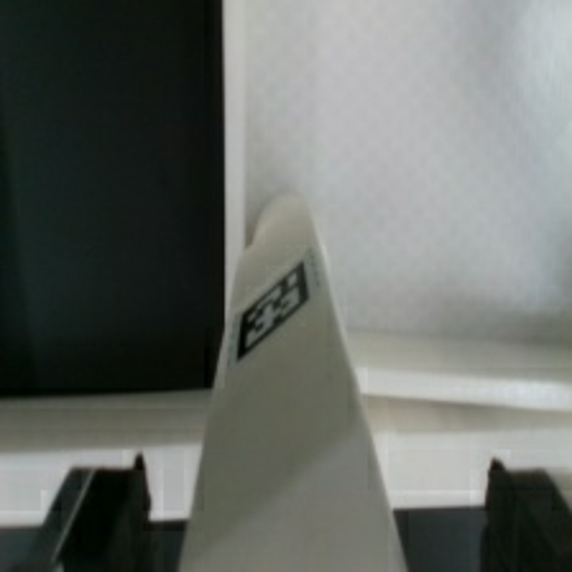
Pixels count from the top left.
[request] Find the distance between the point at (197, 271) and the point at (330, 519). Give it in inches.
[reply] Approximately 5.4 inches.
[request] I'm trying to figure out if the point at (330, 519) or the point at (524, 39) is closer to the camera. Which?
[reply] The point at (330, 519).
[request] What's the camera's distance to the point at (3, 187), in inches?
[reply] Approximately 7.1 inches.
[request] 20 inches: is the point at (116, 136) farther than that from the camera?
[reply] No.
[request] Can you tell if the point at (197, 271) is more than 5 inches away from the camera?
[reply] Yes.
